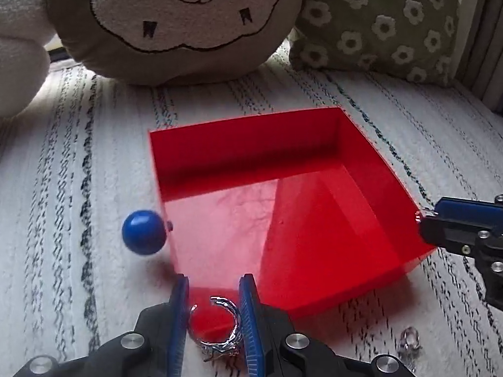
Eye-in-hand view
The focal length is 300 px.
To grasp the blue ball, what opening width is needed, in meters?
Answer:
It's about 0.033m across.
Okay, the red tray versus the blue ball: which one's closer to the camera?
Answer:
The blue ball is nearer the lens.
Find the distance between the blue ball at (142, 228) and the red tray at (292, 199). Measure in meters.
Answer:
approx 0.147m
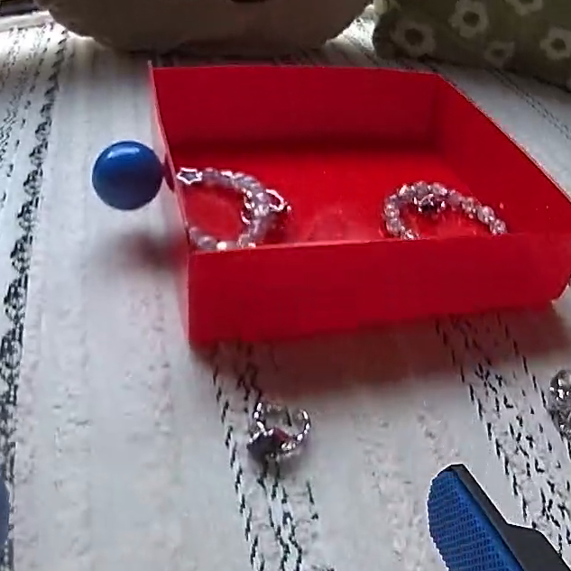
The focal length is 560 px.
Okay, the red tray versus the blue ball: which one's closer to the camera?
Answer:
The blue ball is nearer the lens.
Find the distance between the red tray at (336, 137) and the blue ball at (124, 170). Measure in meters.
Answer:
approx 0.171m
